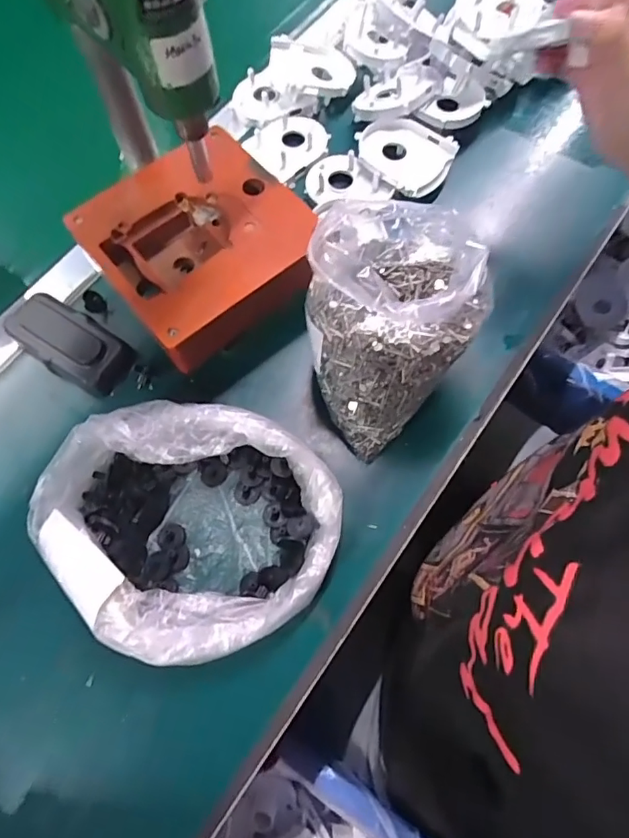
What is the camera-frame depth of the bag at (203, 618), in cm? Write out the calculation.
Edge pixels: (27, 533), (340, 533)
Physical size across the line of sight ≈ 21.6 cm
Apparent size = 340 - 27 = 313 px
Focal length ≈ 530 px
Depth = focal length · physical size / apparent size = 530 · 21.6 / 313 = 36.6 cm
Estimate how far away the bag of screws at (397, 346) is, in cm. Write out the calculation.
Edge pixels: (371, 202), (371, 461)
Physical size across the line of sight ≈ 18.5 cm
Apparent size = 461 - 202 = 259 px
Depth = focal length · physical size / apparent size = 530 · 18.5 / 259 = 37.9 cm
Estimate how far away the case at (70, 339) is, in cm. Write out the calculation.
Edge pixels: (19, 306), (121, 381)
Physical size across the line of sight ≈ 10.6 cm
Apparent size = √((121 - 19)² + (381 - 306)²) = 127 px
Depth = focal length · physical size / apparent size = 530 · 10.6 / 127 = 44.2 cm
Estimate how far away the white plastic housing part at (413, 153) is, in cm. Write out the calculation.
Edge pixels: (356, 134), (446, 175)
Physical size across the line of sight ≈ 9.3 cm
Apparent size = √((446 - 356)² + (175 - 134)²) = 99 px
Depth = focal length · physical size / apparent size = 530 · 9.3 / 99 = 49.8 cm
